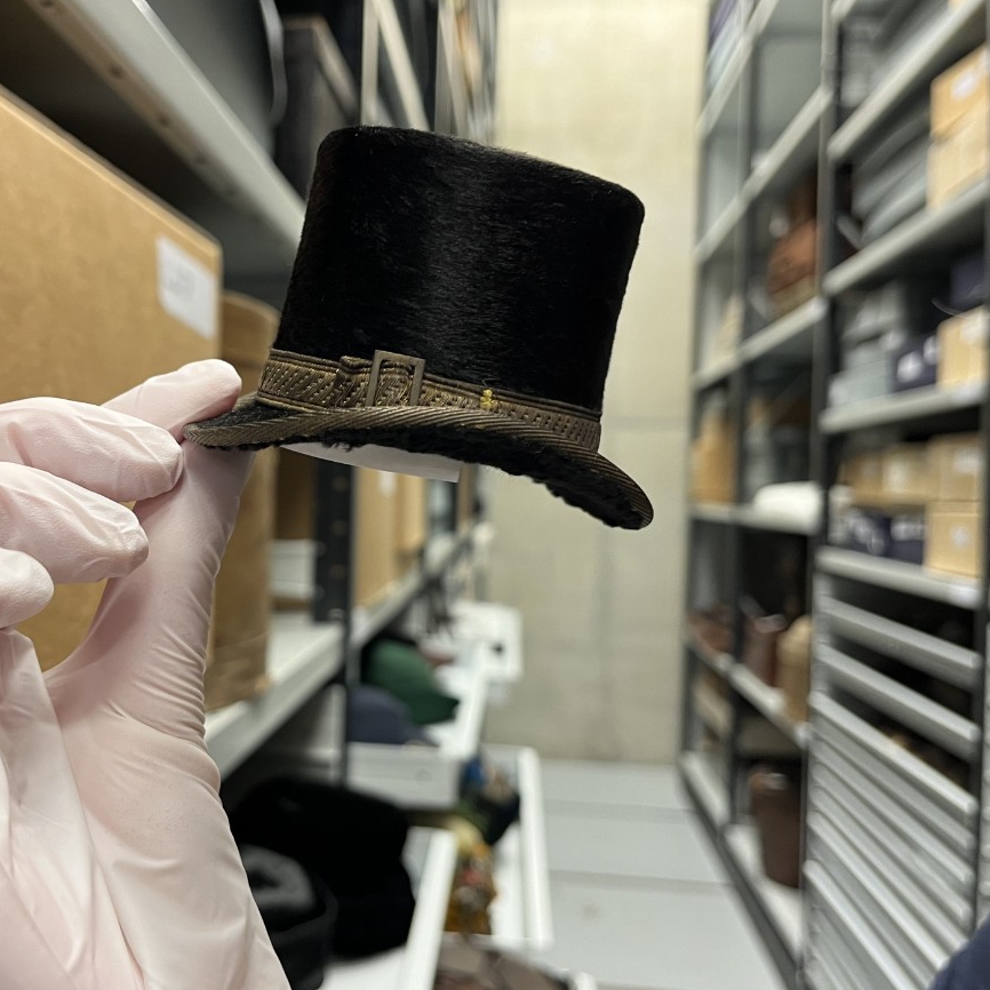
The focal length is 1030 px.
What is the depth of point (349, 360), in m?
0.249
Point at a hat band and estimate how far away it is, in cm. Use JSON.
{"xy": [409, 392], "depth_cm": 24.3}
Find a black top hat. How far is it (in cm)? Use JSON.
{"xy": [454, 316], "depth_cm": 24.7}
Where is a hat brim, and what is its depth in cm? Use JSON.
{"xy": [442, 439], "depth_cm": 23.7}
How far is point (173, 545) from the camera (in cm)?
28.5
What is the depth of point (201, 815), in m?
0.284
